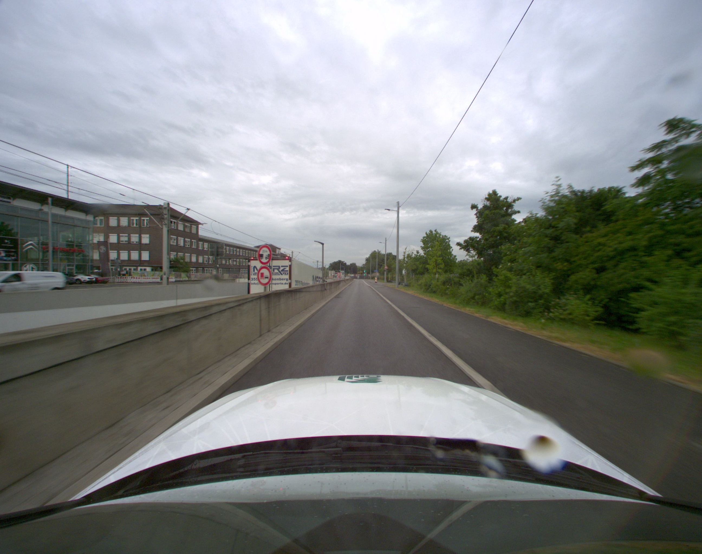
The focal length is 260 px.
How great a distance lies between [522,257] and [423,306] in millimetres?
4588

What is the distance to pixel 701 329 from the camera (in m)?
4.32

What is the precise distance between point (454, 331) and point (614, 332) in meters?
4.10

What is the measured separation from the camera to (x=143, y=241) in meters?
60.3

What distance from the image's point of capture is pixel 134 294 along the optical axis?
536 inches

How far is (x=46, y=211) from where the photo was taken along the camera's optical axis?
36395mm

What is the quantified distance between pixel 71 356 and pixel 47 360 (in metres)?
0.16

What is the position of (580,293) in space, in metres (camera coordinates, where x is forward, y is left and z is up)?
(7.84, -6.70, -0.53)

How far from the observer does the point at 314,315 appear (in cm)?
1045

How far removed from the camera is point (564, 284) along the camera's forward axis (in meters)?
10.1

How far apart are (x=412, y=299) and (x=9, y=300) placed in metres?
16.8

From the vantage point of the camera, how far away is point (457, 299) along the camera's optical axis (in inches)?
638

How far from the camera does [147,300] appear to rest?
47.5 ft

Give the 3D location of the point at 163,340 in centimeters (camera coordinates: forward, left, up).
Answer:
(316, 232, -78)

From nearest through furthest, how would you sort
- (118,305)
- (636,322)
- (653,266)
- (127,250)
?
1. (636,322)
2. (653,266)
3. (118,305)
4. (127,250)

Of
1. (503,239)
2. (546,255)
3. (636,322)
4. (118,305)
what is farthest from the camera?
(503,239)

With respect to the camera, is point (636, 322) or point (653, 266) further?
point (653, 266)

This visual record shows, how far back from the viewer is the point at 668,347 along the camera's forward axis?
17.4 ft

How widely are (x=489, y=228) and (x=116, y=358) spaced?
70.1ft

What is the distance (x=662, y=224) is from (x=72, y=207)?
198 feet

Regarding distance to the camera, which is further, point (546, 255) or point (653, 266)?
point (546, 255)

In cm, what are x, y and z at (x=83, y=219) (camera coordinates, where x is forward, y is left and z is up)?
(4150, 4301, 873)

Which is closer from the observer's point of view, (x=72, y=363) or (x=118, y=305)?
(x=72, y=363)
